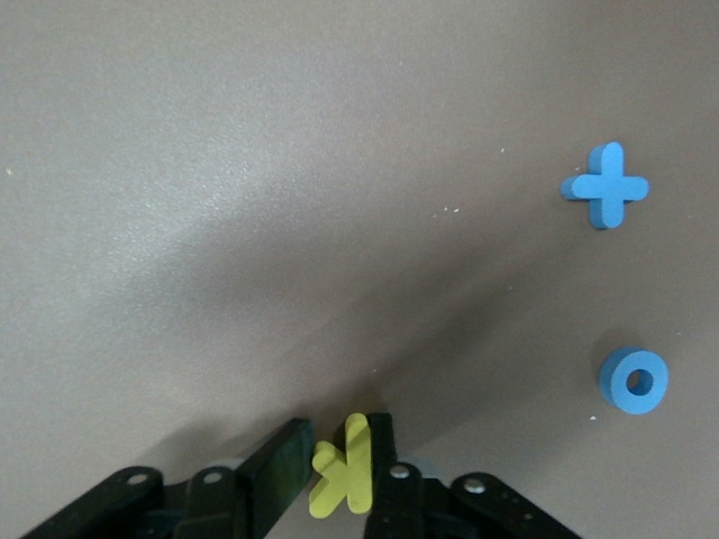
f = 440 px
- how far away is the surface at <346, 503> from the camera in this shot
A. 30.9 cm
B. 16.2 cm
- B. 16.2 cm
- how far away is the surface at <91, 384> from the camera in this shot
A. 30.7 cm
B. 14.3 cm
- B. 14.3 cm
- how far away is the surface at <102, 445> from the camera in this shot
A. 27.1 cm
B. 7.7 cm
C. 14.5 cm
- C. 14.5 cm
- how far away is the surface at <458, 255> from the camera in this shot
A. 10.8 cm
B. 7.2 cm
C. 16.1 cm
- C. 16.1 cm
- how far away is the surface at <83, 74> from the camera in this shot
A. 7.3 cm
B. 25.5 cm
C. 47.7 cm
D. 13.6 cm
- D. 13.6 cm
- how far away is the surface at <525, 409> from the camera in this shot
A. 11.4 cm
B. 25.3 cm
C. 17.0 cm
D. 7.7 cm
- C. 17.0 cm
